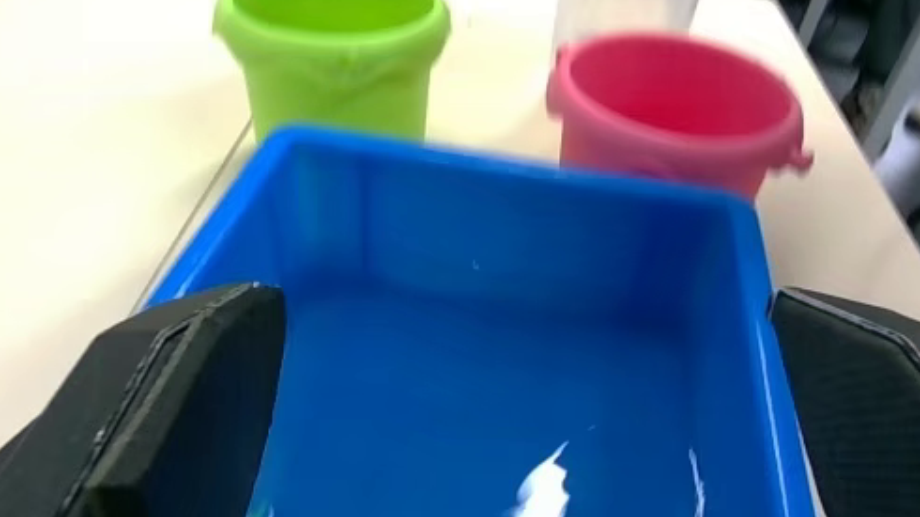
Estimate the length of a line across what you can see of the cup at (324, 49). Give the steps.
True size ≈ 9.4 cm
Edge pixels: (230, 49), (440, 49)
Size in pixels = 440 - 230 = 210 px
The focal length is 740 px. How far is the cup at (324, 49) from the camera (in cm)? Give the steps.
Distance from the camera = focal length × true size / size in pixels = 740 × 9.4 / 210 = 33.1 cm
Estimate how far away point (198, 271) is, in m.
0.21
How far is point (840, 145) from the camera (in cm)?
48.1
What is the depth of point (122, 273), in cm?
32.8
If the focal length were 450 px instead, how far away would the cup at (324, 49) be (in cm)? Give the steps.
Distance from the camera = focal length × true size / size in pixels = 450 × 9.4 / 210 = 20.1 cm
